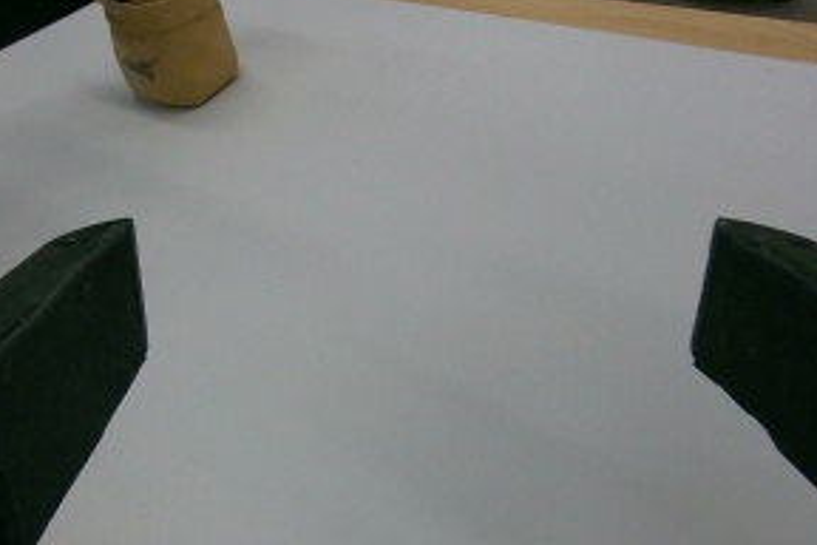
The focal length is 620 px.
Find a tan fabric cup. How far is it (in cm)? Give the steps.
Location: (174, 43)
Endpoints: (118, 52), (223, 19)
Apparent size = √((223 - 118)² + (52 - 19)²) = 110 px
Real size ≈ 7.3 cm
Distance from the camera = focal length · real size / apparent size = 620 · 7.3 / 110 = 41.1 cm
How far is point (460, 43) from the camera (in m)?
0.44
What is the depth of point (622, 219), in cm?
28.8
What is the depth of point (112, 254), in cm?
8.3
